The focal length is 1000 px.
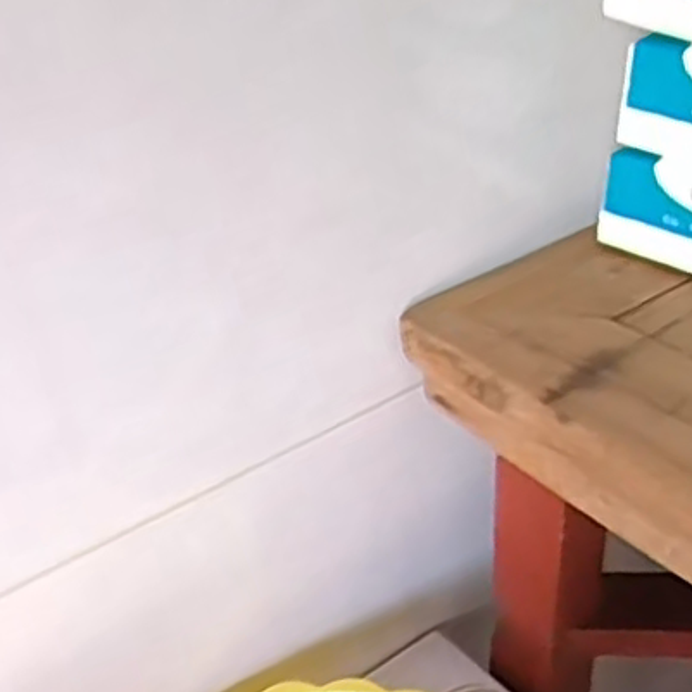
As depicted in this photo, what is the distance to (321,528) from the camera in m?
0.657

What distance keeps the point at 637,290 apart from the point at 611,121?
8.8 cm

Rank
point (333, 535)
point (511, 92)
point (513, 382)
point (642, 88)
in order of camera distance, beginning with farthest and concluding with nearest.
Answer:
point (333, 535), point (511, 92), point (642, 88), point (513, 382)

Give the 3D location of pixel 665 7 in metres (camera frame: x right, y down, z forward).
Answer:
(0.150, -0.158, 0.478)

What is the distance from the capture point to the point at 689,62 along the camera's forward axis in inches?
18.99

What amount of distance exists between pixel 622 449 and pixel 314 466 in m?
0.284

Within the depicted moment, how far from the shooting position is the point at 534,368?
0.457 meters

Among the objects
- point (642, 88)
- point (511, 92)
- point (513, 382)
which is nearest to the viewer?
point (513, 382)

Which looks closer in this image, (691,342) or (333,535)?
(691,342)

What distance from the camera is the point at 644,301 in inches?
20.01

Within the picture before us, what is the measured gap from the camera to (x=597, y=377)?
1.496ft

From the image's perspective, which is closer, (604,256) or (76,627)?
(604,256)

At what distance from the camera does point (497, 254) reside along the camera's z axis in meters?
0.594

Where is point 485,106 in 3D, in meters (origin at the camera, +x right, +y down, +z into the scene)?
(0.078, -0.132, 0.567)

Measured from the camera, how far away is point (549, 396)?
0.444 metres

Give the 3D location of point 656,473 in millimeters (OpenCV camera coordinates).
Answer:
(126, 51, 394)

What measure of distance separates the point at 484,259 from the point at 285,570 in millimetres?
240

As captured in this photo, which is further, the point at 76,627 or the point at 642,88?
the point at 76,627

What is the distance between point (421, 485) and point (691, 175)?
25.9cm

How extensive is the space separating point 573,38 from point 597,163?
63 millimetres

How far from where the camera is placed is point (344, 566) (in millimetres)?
656

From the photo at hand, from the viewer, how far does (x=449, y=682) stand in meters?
0.627

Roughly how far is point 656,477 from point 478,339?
0.411ft
